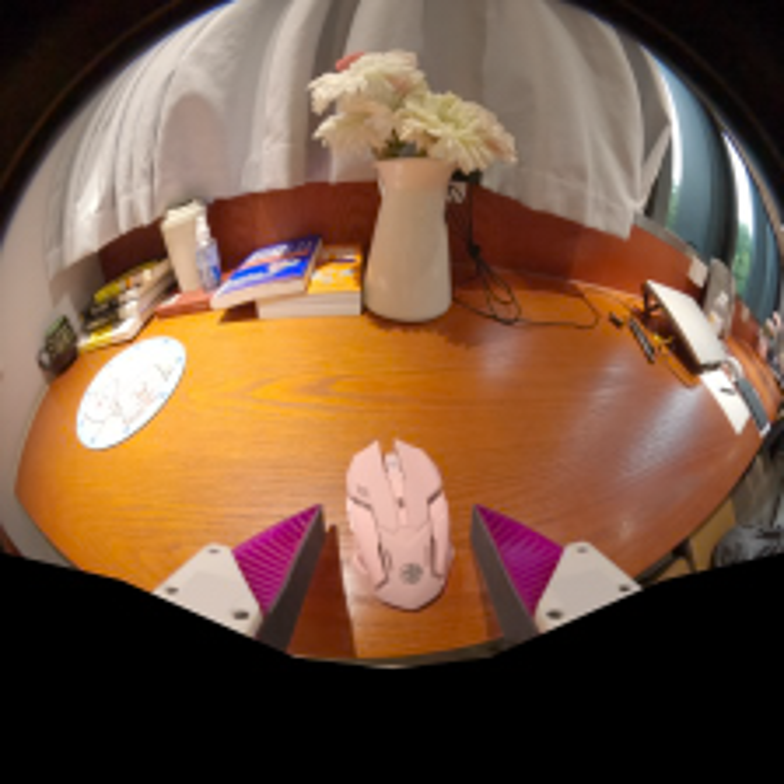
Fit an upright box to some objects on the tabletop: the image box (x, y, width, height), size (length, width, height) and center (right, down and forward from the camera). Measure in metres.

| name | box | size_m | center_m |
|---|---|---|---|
| pink computer mouse | [346, 441, 109, 168] | [0.116, 0.062, 0.041] | [0.003, 0.087, 0.189] |

